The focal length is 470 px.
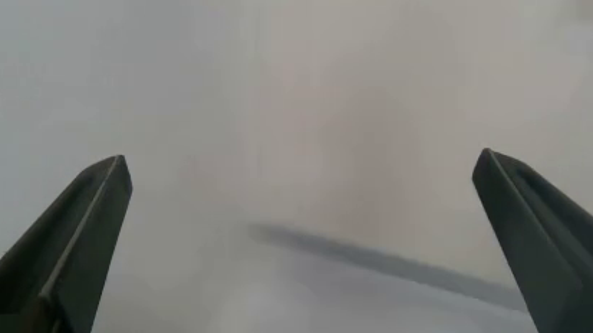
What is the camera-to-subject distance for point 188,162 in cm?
63.3

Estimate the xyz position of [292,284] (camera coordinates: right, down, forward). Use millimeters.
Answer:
(-8, 208, 814)

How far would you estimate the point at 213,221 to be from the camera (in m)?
0.70

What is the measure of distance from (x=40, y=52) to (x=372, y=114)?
377mm

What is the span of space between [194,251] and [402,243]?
0.31 metres

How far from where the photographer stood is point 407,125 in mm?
598

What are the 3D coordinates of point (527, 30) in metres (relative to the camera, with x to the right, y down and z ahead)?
(0.237, -0.139, 0.500)

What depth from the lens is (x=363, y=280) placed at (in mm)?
831

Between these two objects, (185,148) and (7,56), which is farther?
(185,148)

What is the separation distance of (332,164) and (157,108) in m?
0.25

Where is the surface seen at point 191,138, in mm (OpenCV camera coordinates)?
(-142, -38, 630)

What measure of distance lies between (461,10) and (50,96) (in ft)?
1.37

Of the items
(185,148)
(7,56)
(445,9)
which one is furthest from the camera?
(185,148)

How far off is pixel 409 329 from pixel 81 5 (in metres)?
0.66

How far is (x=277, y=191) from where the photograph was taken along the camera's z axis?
73.0 centimetres

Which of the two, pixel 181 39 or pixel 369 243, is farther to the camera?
pixel 369 243

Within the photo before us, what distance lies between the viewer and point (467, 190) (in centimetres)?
63.5

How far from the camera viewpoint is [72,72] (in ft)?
1.43

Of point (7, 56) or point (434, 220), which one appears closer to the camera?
point (7, 56)

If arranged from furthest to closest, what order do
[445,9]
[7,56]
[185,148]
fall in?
[185,148], [445,9], [7,56]

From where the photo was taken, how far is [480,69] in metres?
0.54

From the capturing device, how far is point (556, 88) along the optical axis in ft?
1.73

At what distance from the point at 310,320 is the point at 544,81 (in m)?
0.49
